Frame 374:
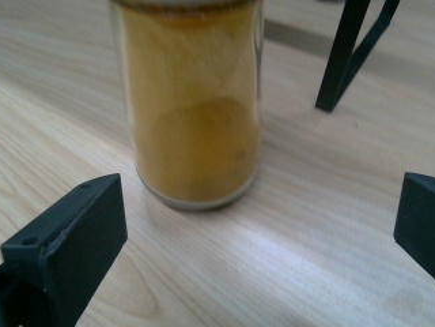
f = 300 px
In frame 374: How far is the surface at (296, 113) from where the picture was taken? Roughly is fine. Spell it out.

twenty-five centimetres

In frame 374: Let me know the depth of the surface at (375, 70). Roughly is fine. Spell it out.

twenty-nine centimetres

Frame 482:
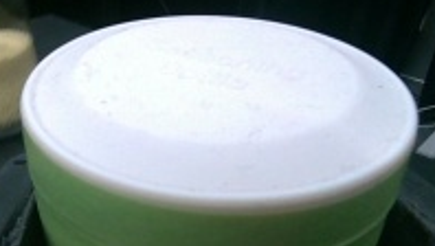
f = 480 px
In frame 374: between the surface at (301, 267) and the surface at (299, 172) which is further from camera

the surface at (299, 172)

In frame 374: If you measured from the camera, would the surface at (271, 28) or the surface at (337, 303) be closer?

the surface at (337, 303)

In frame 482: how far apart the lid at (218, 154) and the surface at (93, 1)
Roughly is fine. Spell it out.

one hundred sixty-three centimetres

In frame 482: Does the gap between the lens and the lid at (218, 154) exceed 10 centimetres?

no

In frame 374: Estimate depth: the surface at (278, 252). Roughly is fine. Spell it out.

seventeen centimetres

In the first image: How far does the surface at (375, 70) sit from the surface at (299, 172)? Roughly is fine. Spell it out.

seventeen centimetres

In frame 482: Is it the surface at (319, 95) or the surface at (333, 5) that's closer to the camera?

the surface at (319, 95)

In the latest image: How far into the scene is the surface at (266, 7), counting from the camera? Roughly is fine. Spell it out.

two hundred five centimetres

